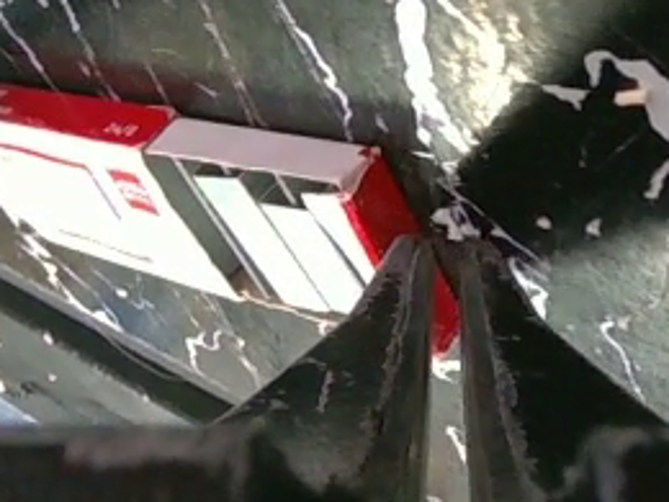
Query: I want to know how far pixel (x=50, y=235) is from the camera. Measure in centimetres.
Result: about 22.6 cm
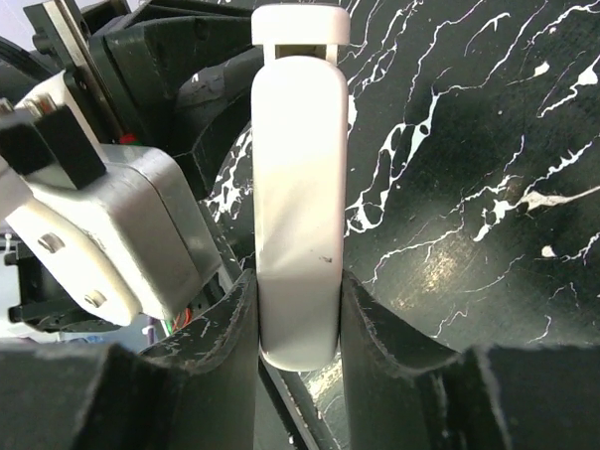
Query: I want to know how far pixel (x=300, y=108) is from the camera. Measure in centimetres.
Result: about 11.7 cm
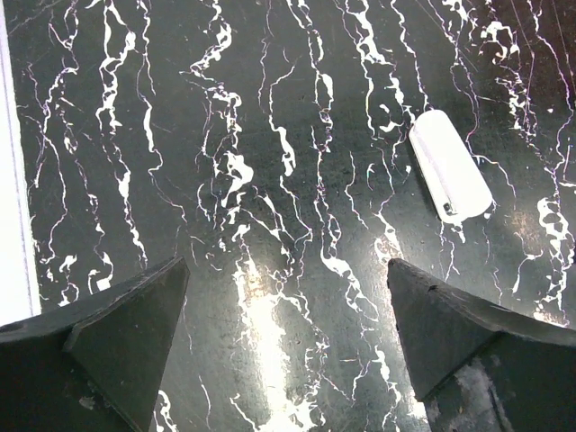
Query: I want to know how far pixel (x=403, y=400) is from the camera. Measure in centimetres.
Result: about 34.1 cm
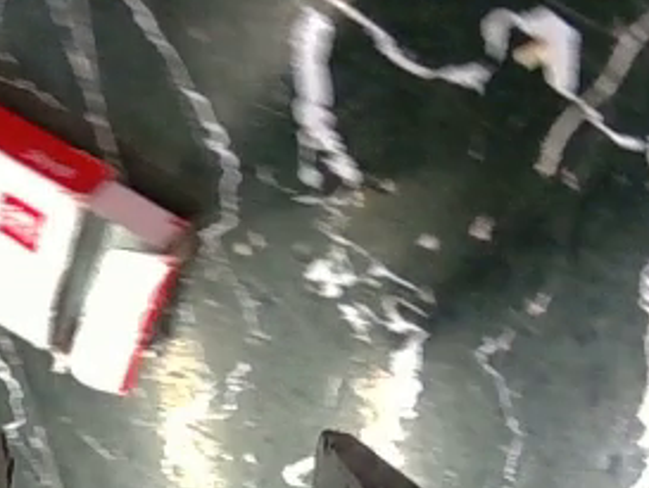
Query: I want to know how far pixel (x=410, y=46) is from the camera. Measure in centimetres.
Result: about 12.9 cm
